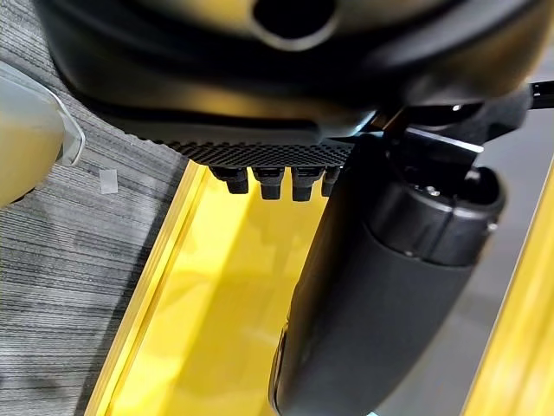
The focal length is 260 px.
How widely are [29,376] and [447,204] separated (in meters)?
0.676

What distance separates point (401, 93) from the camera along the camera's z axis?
4.4cm

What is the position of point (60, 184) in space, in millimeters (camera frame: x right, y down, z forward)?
(-369, -54, 419)

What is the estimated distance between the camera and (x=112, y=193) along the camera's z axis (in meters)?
0.470

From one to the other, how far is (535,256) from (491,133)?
3.64 inches

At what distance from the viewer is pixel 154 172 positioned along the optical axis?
0.516 meters

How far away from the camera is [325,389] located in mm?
73

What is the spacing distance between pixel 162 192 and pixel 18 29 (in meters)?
0.309

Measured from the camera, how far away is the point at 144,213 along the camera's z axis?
1.693ft

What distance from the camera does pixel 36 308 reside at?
16.93 inches

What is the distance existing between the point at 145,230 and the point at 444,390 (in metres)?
0.539

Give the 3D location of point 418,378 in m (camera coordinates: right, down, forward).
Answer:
(0.070, 0.088, 0.145)

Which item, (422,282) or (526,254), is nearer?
(422,282)

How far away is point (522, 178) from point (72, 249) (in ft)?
1.916

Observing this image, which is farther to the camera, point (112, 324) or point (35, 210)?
point (112, 324)

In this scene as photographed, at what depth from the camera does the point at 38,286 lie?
426 mm

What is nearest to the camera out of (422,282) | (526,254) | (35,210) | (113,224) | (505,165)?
(422,282)

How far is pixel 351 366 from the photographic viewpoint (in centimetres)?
6.7

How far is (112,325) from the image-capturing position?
1.689 feet

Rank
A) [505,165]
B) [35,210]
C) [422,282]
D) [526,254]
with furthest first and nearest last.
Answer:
[35,210], [505,165], [526,254], [422,282]

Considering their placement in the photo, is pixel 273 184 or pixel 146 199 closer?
pixel 273 184

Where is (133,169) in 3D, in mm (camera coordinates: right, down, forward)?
(-292, -90, 488)
